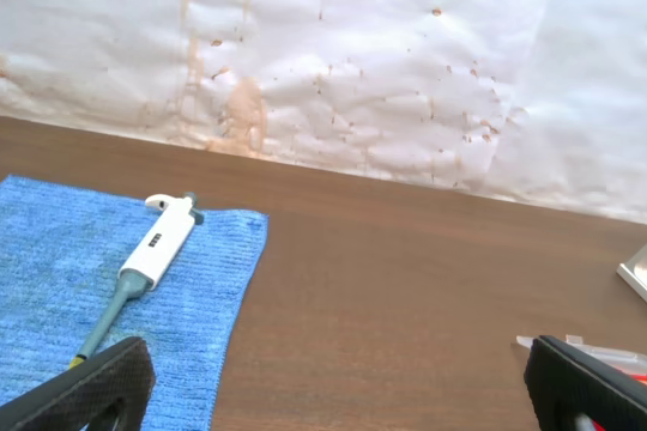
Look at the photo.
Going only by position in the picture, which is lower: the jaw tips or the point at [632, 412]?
In the picture, the point at [632, 412] appears lower than the jaw tips.
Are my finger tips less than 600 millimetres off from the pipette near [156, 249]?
Yes
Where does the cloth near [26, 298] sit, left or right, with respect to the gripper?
Left.
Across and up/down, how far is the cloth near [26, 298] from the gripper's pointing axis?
In the gripper's frame, pointing the fingers straight at the cloth near [26, 298] calls for a shift of 0.243 metres left and 0.114 metres down.
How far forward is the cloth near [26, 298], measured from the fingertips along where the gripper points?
About 0.151 metres along the axis.
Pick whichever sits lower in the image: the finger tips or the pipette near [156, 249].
The finger tips are lower in the image.
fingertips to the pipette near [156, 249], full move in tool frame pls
The gripper should go 0.166 metres left, 0.103 metres down and 0.210 metres forward.
